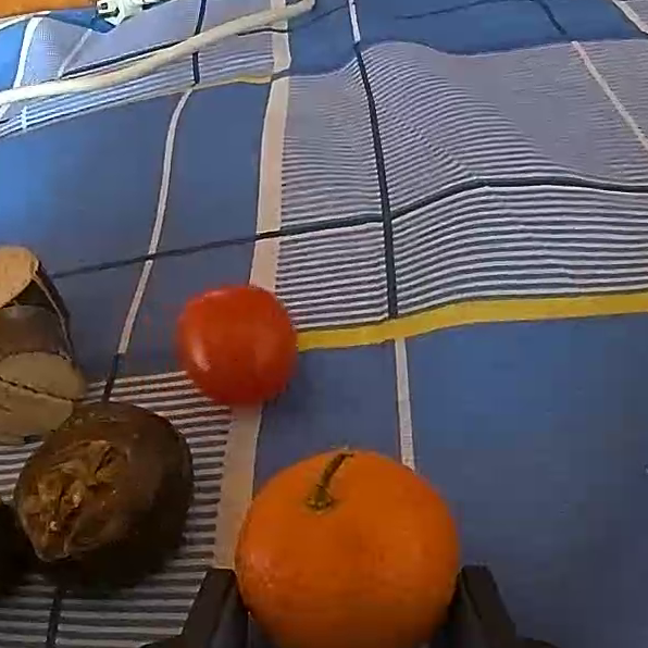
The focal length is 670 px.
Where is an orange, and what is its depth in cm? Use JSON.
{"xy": [347, 558], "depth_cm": 10.1}
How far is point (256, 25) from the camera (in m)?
0.29
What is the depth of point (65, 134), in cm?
25.3
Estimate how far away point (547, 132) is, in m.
0.21
